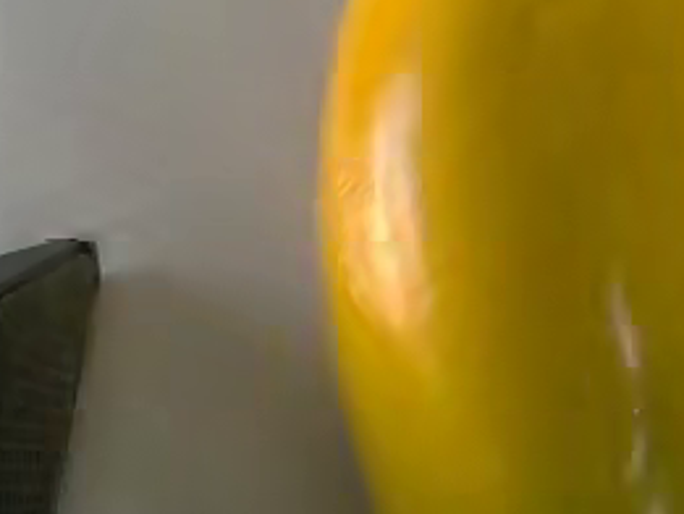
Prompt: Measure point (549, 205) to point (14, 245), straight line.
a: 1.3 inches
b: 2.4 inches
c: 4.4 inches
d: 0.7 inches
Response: b

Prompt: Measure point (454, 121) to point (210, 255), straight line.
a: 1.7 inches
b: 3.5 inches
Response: a

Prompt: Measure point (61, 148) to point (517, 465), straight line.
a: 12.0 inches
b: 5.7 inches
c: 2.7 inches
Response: c

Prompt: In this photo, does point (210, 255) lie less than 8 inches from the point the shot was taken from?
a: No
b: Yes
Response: b

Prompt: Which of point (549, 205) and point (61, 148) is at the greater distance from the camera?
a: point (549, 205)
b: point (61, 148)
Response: b

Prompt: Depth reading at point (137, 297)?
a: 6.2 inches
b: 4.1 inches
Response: b

